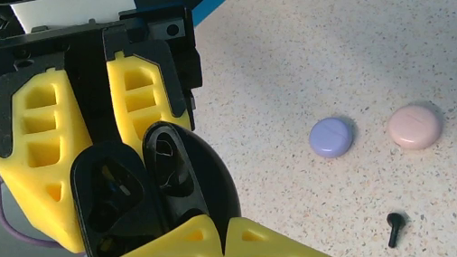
Lateral offset, tool tip to the black earbud located at (396, 221), in m? Reply in plain English.
Answer:
Something like 0.167 m to the right.
depth of the black earbud located at (396, 221)
Give it in m. Reply in plain English.
Answer:
0.336 m or so.
